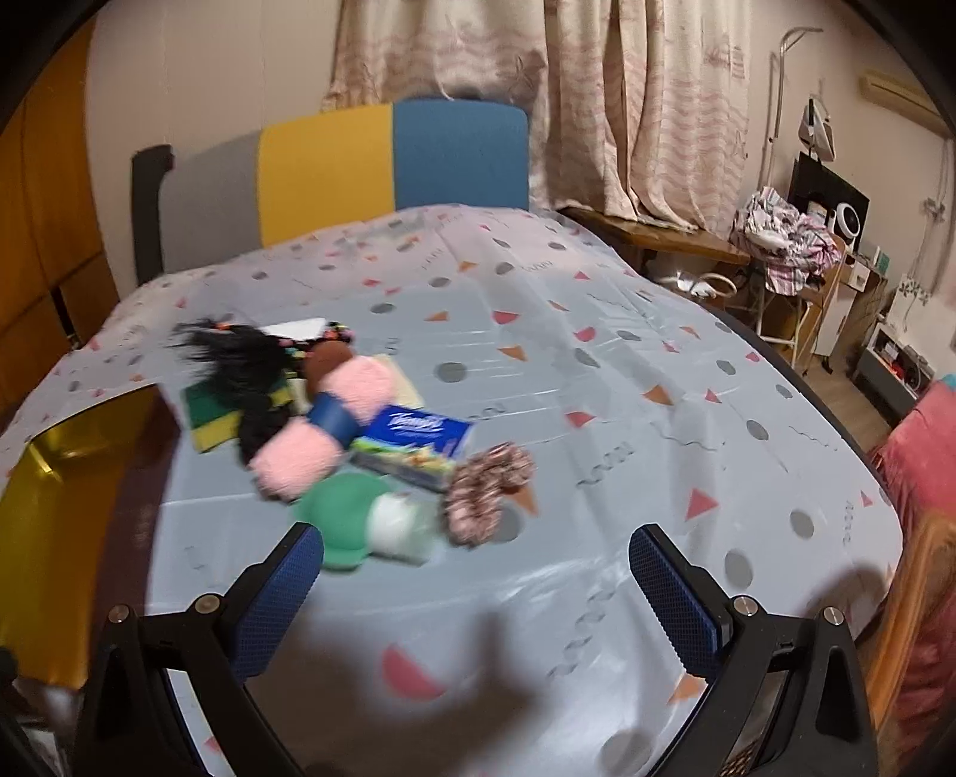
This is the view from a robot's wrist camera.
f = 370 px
Q: If the pink-brown scrunchie near <506, 468> tows the brown puff near <327, 354> behind it, which way is the pair heading in the image, left or right?
A: right
Q: Shove the pink-brown scrunchie near <506, 468> toward the brown puff near <327, 354>: does it go left or right in this picture?
A: left
